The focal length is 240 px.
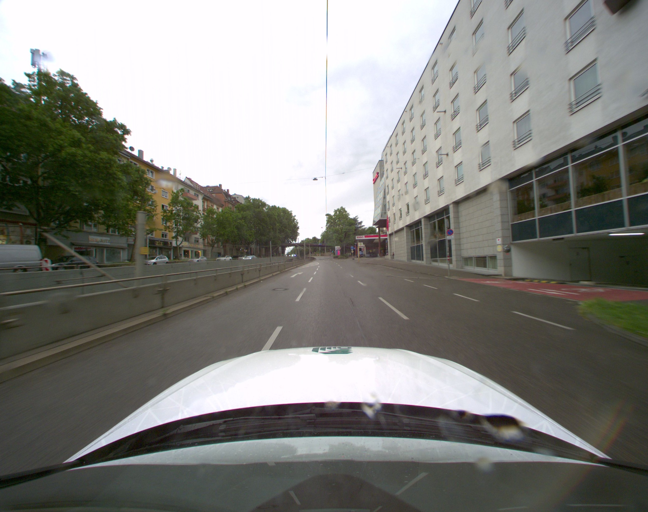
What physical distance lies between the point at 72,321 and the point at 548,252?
21719 millimetres

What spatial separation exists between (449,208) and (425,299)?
1631 cm

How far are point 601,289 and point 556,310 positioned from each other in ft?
14.4

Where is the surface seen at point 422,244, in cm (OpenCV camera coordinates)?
(1151, -127, 2982)

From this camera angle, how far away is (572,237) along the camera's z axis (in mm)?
12978

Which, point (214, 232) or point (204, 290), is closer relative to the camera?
point (204, 290)

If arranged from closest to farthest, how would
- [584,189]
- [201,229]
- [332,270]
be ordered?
[584,189] → [332,270] → [201,229]

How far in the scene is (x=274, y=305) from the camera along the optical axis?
7.57 metres

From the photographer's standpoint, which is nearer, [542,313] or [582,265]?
[542,313]

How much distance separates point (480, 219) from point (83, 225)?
47.8 metres

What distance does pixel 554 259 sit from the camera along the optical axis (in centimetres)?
1543

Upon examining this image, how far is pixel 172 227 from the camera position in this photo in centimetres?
5112

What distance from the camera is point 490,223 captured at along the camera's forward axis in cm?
1725

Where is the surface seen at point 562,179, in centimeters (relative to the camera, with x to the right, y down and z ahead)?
(1384, -437, 1436)

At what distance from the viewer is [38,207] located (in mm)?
23384

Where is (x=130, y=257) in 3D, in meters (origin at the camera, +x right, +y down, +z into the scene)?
(-34.62, 0.57, 42.30)

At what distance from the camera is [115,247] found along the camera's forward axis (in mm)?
37358

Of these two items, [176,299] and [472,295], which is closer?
[176,299]

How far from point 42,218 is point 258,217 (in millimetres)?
52564

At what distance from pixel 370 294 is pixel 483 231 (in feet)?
44.4

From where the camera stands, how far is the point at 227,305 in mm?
7628

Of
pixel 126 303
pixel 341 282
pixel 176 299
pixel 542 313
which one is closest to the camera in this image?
pixel 126 303

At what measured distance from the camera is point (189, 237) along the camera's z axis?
5673 centimetres
